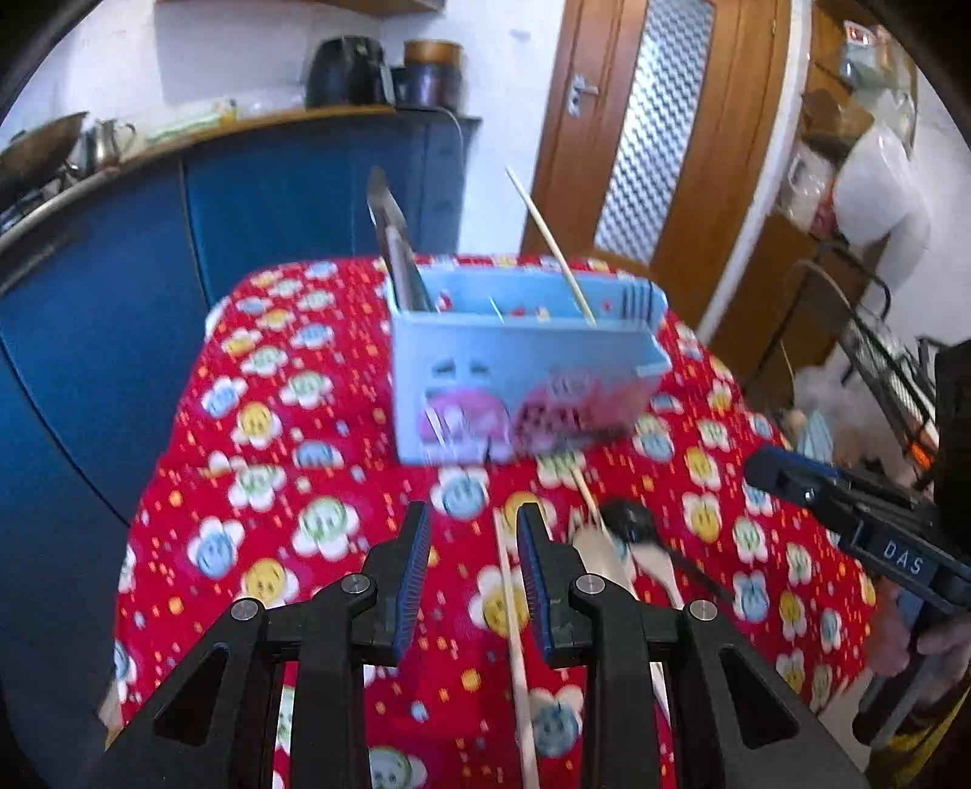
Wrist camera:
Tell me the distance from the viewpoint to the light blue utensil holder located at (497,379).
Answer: Somewhere near 201 millimetres.
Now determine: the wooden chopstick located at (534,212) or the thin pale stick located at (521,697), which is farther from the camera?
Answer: The wooden chopstick sits farther back.
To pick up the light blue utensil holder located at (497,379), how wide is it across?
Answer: It's about 123 millimetres across.
